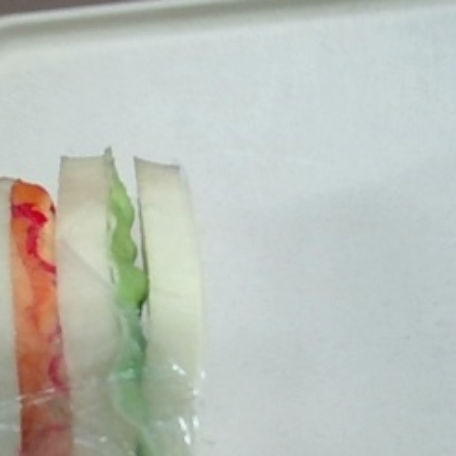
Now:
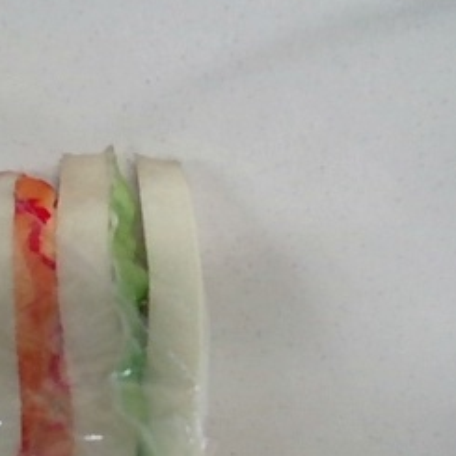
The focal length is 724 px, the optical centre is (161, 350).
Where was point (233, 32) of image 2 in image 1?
[239, 179]
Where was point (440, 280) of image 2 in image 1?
[362, 333]
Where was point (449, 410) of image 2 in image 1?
[369, 417]
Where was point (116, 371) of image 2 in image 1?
moved
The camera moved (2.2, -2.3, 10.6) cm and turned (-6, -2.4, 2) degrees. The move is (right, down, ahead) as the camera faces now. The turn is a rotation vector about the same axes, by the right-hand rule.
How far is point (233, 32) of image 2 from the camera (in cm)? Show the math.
In image 1: (239, 179)
Lens distortion: small
With the camera's turn undone = (239, 179) rotated by (6, 2.4, -2) degrees = (265, 92)
Parallax in y = 92 − 32 = 60 px
Pixels from centre = 92 − 350 = -258 px
Depth = (focal length × move down − pixels from centre × move ahead) / parallax = (724 × (-2.3) − (-258) × 10.6) / 60 = (-1665.2 − (-2734.8)) / 60 = 1069.6 / 60 = 17.8 cm
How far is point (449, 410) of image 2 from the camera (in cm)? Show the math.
In image 1: (369, 417)
Lens distortion: small
With the camera's turn undone = (369, 417) rotated by (6, 2.4, -2) degrees = (402, 333)
Parallax in y = 333 − 410 = -77 px
Pixels from centre = 333 − 350 = -17 px
Depth = (focal length × move down − pixels from centre × move ahead) / parallax = (724 × (-2.3) − (-17) × 10.6) / (-77) = (-1665.2 − (-180.2)) / (-77) = -1485 / (-77) = 19.3 cm
